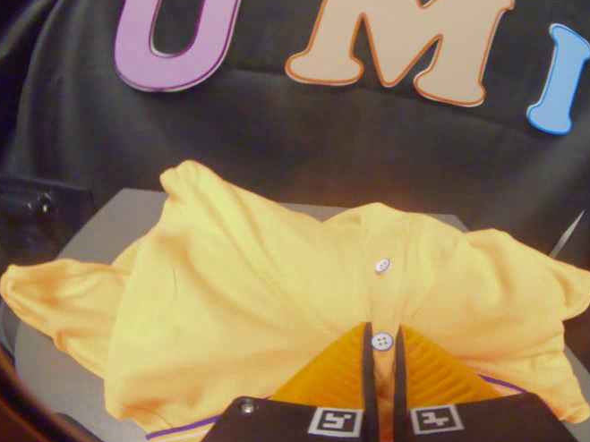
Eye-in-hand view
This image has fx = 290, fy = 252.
Q: Given 4 inches, is the surface at [488, 412] nearer the camera than that?
A: Yes.
Q: Range to the surface at [495, 65]? Round it.
A: Approx. 13 inches.
Q: Measure the surface at [480, 4] to the surface at [520, 146], straight line. Round it.
A: Approx. 13 inches.
